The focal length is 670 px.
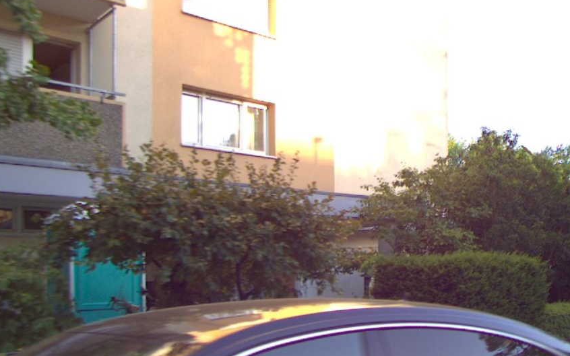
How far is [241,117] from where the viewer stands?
16.0m

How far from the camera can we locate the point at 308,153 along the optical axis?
16632 mm

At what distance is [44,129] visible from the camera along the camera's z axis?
34.7 ft

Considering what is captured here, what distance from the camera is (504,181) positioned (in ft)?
41.1

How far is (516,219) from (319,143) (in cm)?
590

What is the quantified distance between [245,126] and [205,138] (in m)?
1.14

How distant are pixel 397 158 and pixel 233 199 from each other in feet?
43.0

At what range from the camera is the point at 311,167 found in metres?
16.6

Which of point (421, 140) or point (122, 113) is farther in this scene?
point (421, 140)

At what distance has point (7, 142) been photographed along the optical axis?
10.2 metres

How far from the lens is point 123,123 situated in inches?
499

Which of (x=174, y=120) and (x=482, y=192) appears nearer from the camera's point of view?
(x=482, y=192)

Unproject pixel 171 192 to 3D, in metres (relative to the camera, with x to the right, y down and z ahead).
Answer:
(-1.08, 0.15, 6.63)

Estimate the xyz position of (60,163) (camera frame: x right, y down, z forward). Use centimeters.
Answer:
(-334, -19, 1047)

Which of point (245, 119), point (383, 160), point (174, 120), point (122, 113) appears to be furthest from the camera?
point (383, 160)

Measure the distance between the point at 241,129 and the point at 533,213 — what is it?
683 centimetres

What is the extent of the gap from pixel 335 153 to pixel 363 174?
1082 mm

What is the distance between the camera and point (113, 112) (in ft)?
36.9

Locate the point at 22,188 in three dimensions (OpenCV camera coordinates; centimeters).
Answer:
(-378, 17, 1012)

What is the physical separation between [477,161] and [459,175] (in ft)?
3.58

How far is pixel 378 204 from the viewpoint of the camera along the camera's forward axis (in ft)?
41.0

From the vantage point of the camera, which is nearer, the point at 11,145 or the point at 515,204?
the point at 11,145

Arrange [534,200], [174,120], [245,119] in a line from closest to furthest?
[534,200] < [174,120] < [245,119]
